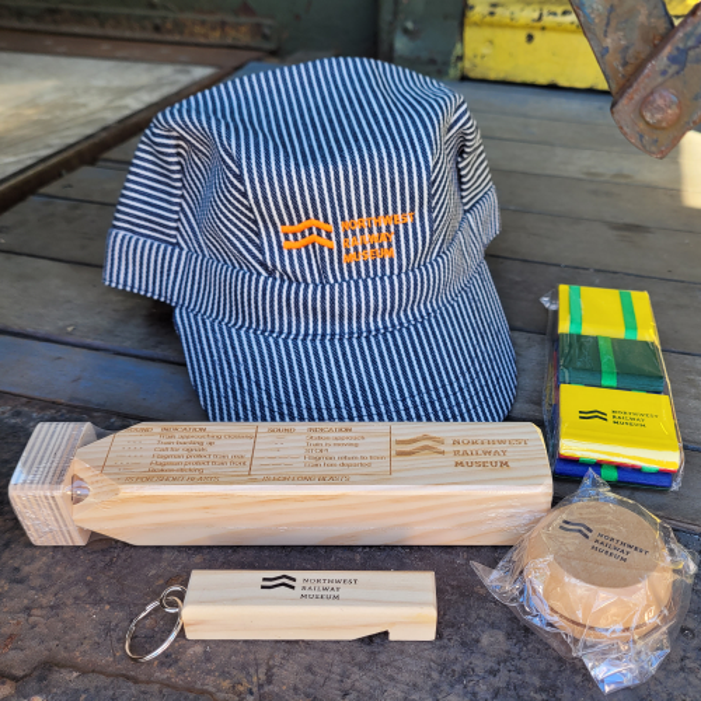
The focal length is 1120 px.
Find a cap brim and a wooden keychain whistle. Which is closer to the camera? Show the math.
Cap brim: at (361, 368), depth: about 50.5 cm
Wooden keychain whistle: at (296, 606), depth: about 41.7 cm
Depths: 41.7 < 50.5
Answer: wooden keychain whistle
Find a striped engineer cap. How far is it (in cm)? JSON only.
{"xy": [323, 246], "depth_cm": 49.9}
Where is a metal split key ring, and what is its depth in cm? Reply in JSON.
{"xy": [147, 611], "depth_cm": 43.5}
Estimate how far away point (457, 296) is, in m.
0.542
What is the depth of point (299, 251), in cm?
50.0
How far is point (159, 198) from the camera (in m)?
0.560
